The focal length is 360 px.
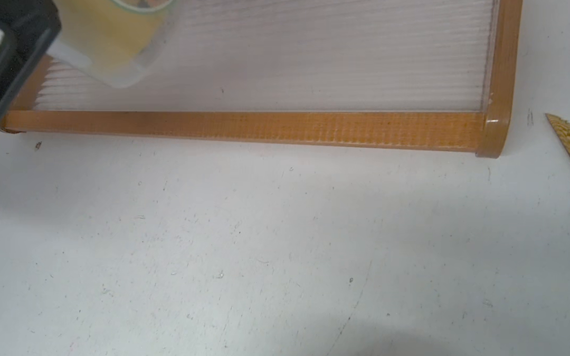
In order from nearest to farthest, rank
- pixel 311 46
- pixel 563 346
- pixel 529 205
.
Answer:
pixel 563 346 < pixel 529 205 < pixel 311 46

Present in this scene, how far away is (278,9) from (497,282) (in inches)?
10.22

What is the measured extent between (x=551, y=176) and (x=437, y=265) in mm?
78

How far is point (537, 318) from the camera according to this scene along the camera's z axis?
0.201 m

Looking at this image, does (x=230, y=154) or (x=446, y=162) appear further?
(x=230, y=154)

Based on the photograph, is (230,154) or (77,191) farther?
(77,191)

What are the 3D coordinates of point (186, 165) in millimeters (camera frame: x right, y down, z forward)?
(-86, -9, 299)

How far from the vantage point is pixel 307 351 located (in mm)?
219

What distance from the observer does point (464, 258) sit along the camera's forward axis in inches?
8.66

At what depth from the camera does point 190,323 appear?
0.245 metres

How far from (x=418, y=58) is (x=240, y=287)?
197mm

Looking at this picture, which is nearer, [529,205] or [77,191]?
[529,205]

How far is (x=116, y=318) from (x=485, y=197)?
0.891ft

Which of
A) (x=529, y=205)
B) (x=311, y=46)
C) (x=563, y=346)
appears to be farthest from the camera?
(x=311, y=46)

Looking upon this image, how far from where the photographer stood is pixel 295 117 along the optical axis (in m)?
0.267

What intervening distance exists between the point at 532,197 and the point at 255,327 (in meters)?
0.180

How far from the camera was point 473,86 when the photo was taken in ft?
0.843

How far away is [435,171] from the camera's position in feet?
0.799

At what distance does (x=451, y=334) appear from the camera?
0.677 ft

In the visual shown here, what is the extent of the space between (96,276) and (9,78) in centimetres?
21.9

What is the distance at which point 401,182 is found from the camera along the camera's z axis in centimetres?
24.6

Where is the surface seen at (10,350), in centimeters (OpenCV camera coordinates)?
(-25.0, 14.7, 27.7)

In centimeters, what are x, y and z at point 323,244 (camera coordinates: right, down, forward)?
(2.5, 4.3, 24.3)
